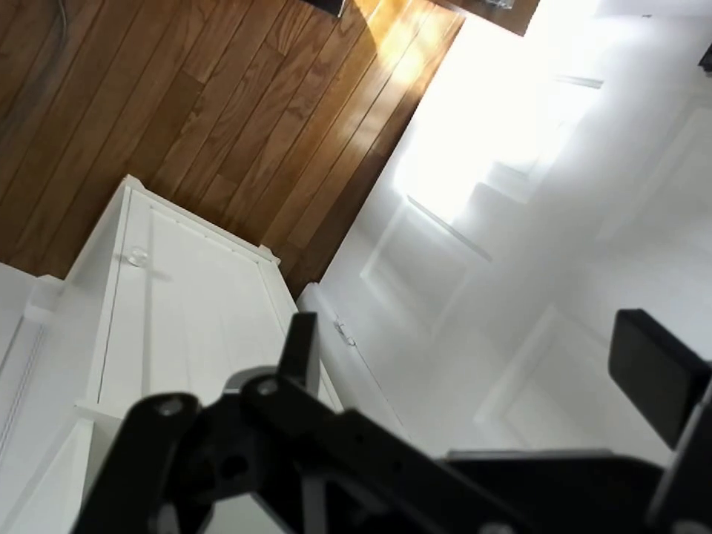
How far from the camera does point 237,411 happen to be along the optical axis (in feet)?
0.375

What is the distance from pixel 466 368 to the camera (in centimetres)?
93.7

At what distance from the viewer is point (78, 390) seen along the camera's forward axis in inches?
21.74

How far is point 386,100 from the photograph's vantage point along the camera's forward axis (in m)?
1.412

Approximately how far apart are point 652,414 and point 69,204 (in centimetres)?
134.8

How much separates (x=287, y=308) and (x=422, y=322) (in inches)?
11.15

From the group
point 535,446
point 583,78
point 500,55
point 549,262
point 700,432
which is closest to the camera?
point 700,432

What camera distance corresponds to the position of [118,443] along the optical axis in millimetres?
99

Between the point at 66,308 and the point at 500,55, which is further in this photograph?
the point at 500,55

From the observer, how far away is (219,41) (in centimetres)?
121.1

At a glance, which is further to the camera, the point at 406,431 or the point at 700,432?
the point at 406,431

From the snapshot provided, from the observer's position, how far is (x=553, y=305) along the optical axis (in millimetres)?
829

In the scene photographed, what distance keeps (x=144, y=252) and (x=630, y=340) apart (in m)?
0.892

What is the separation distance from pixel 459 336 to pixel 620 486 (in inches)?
35.85

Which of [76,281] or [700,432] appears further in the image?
[76,281]

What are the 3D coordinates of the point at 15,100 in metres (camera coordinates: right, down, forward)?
(-0.700, -0.343, 1.132)

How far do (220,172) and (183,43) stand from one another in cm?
29.9

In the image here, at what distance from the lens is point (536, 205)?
3.086 ft

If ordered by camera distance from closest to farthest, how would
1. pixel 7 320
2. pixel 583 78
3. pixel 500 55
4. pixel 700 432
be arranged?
pixel 700 432 < pixel 583 78 < pixel 7 320 < pixel 500 55

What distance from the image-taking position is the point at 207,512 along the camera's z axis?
0.118m

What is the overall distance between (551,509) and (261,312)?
3.189 feet

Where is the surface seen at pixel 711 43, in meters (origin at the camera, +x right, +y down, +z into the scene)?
(0.483, -0.304, 0.737)

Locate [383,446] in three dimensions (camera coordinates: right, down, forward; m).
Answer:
(0.004, 0.030, 0.090)
